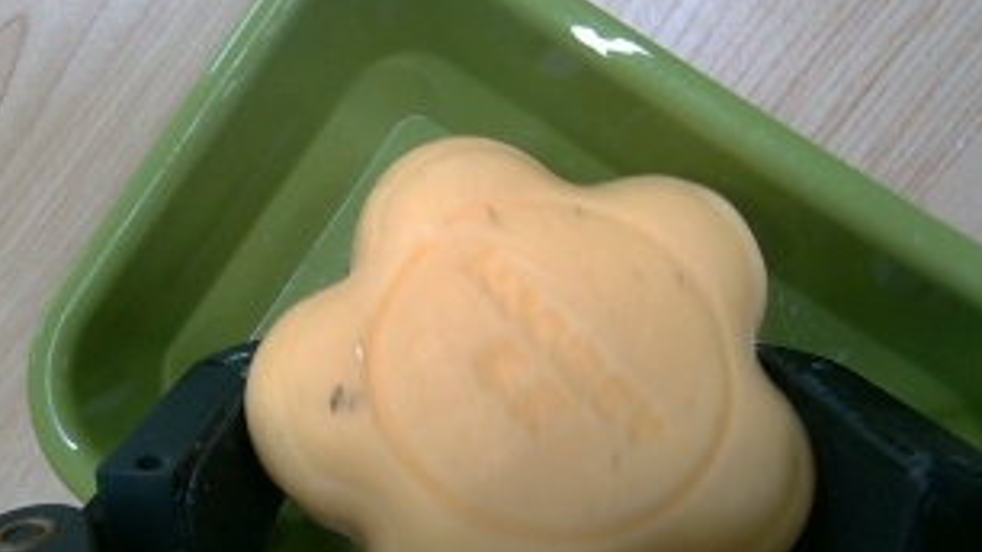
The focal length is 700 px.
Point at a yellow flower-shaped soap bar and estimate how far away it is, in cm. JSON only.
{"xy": [521, 418], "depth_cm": 6.1}
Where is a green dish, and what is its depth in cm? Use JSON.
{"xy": [351, 75], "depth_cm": 10.0}
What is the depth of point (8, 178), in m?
0.133
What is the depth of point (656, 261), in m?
0.065
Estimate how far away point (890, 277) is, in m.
0.086
